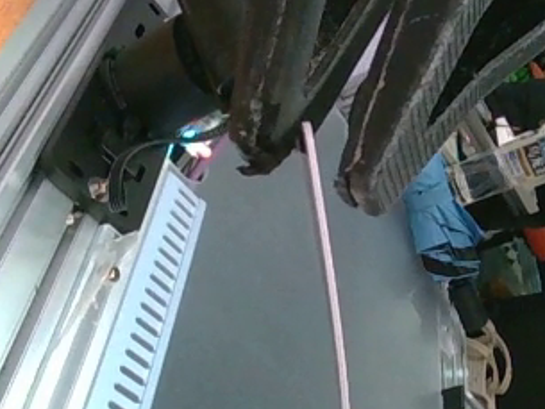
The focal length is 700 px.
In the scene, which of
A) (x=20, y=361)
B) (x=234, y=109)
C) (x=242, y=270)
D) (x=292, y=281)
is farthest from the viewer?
(x=292, y=281)

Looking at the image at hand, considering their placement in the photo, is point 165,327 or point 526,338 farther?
point 526,338

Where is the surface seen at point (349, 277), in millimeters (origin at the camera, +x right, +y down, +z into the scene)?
(73, 69, 651)

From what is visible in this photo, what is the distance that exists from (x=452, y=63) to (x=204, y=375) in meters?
0.366

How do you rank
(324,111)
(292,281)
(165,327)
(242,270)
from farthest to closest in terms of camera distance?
(292,281) → (242,270) → (165,327) → (324,111)

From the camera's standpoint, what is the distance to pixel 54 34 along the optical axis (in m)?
0.450

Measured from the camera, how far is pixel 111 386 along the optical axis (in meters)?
0.370

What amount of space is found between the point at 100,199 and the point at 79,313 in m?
0.069

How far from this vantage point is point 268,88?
0.343 ft

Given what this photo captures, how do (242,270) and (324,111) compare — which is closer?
(324,111)

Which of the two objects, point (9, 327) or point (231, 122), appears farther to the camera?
point (9, 327)

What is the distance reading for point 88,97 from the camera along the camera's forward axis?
1.411 feet

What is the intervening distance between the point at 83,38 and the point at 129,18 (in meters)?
0.047

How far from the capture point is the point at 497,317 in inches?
59.69

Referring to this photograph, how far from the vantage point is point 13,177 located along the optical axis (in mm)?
376

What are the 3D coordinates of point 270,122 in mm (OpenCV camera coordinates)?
(0, -12, 107)

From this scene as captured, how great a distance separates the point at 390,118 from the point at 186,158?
0.409 meters

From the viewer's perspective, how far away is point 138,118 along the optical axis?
451mm

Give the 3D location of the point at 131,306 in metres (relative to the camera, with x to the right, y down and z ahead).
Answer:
(-0.079, 0.058, 0.404)

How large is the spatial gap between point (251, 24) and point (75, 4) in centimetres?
40.9

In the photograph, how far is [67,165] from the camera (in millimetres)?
398

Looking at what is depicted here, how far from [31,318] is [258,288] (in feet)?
0.655

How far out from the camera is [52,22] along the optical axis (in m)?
0.452
